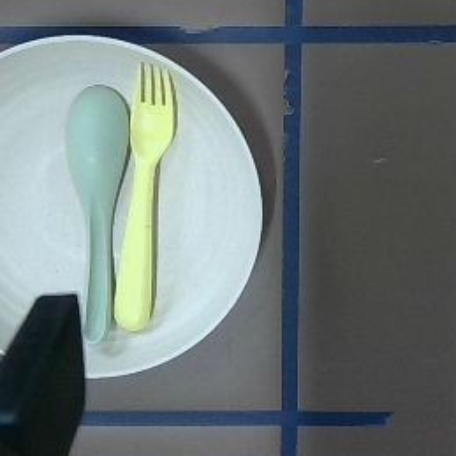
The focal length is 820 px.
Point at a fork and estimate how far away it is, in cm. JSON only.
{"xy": [154, 104], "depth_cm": 46.5}
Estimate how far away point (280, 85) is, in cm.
47.2
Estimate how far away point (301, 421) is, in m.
0.509
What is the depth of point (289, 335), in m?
0.499
